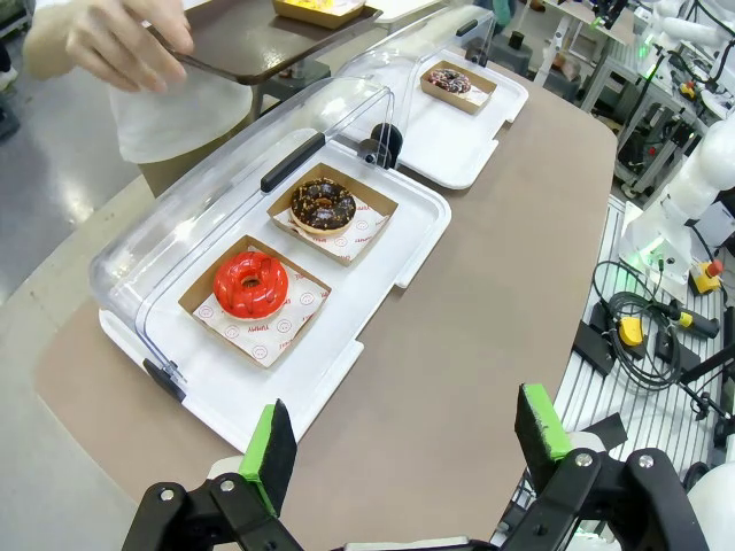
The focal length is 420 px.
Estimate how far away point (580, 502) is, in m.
0.072
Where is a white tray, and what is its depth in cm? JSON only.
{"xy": [227, 390], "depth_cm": 44.9}
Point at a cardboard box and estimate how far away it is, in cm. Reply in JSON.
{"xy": [480, 83], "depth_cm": 84.8}
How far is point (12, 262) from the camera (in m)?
1.403
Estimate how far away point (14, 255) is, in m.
1.425
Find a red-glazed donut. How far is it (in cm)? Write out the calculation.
Location: (250, 281)
Edges: (214, 285), (287, 285)
Span in pixels = 287 - 214 = 73 px
Physical span ~ 9.0 cm
Depth = focal length * physical span / span in pixels = 420 * 9.0 / 73 = 51.8 cm
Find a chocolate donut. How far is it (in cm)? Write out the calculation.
Location: (323, 207)
Edges: (291, 206), (355, 206)
Span in pixels = 355 - 291 = 64 px
Physical span ~ 9.2 cm
Depth = focal length * physical span / span in pixels = 420 * 9.2 / 64 = 60.4 cm
